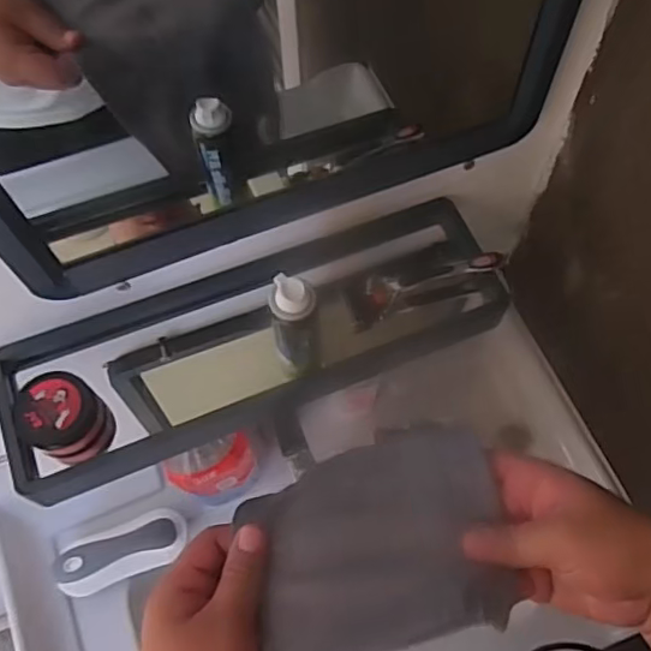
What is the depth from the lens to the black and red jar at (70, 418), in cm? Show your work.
Opposite edges: (13, 418), (114, 418)
Actual span across the view ≈ 7.6 cm
Apparent span = 114 − 13 = 101 px
Focal length ≈ 670 px
Depth = focal length × actual span ÷ apparent span = 670 × 7.6 ÷ 101 = 50.4 cm
